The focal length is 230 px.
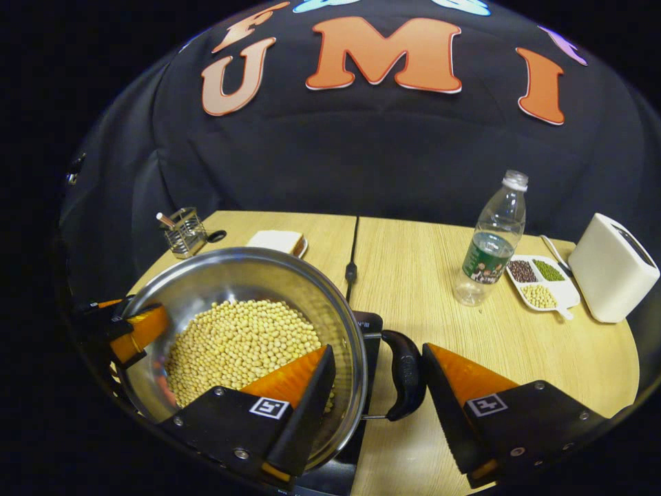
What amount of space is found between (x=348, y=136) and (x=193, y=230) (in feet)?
1.389

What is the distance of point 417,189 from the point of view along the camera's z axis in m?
0.506

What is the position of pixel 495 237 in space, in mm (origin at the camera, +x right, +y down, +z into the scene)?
(193, -16, 207)

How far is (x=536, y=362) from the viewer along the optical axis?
6.33 inches

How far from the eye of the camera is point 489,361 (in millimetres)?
191

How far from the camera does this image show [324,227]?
0.481 meters

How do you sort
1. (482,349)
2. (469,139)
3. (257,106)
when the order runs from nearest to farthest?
(482,349)
(469,139)
(257,106)

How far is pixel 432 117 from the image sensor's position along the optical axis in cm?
37.8

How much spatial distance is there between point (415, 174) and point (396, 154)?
2.89 inches

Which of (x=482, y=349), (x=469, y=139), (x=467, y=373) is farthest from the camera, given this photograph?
(x=469, y=139)

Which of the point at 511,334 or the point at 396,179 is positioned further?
the point at 396,179

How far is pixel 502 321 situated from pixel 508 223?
17.5cm

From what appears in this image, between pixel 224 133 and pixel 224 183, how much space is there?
7.20 inches

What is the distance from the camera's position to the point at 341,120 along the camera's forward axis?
0.440 metres

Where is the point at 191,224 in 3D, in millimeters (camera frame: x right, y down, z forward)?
(-304, -58, 402)

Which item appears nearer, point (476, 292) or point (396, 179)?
point (476, 292)

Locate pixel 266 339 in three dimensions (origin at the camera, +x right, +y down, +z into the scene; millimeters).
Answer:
(-73, 108, 211)

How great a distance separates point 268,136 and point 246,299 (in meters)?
0.473

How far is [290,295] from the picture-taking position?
23.8 cm

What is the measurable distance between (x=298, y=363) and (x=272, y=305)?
13.9 centimetres

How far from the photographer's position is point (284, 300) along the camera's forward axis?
9.70 inches

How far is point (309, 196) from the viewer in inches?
23.51
